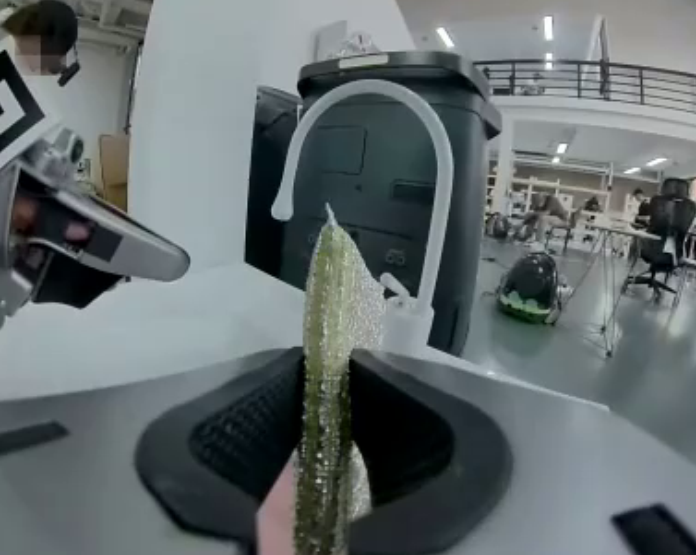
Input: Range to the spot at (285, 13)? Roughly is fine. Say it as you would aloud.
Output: one hundred twenty-seven centimetres
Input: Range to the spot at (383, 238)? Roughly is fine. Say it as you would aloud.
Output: sixty-seven centimetres
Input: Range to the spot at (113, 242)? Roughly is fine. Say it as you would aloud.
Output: fourteen centimetres
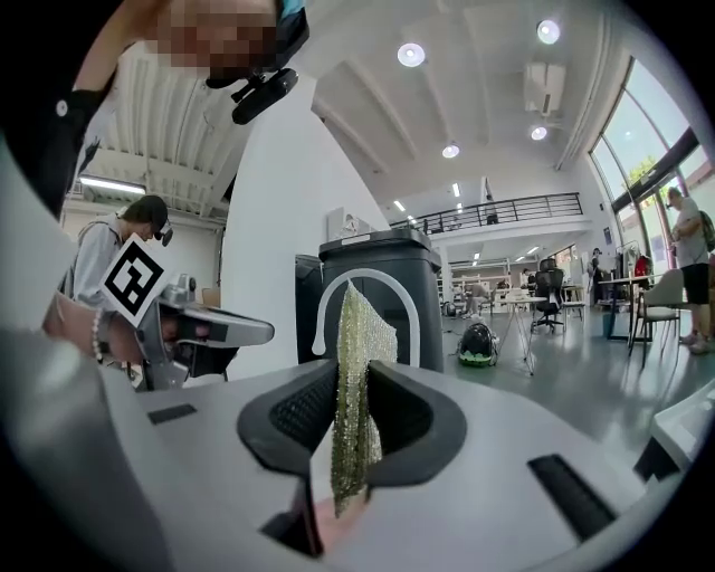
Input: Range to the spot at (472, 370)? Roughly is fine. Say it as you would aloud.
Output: one hundred thirty-two centimetres
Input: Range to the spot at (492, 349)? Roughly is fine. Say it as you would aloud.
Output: one hundred thirty-two centimetres
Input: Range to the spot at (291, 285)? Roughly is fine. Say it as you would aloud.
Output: sixty-four centimetres
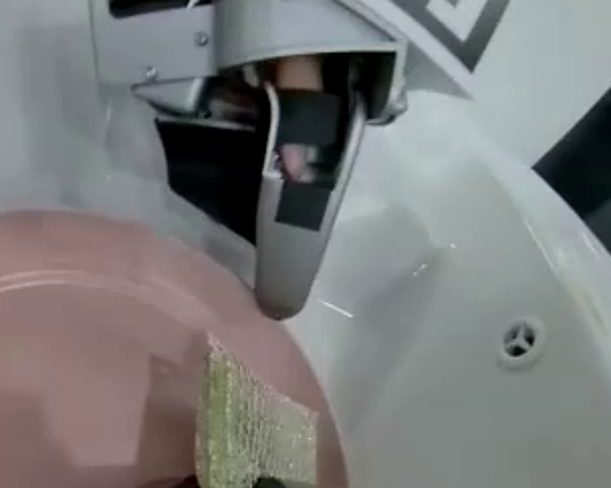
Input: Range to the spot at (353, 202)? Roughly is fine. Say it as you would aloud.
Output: twenty-three centimetres
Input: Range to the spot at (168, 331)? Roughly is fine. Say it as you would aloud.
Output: fifteen centimetres
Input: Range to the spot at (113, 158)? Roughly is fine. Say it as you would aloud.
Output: nineteen centimetres
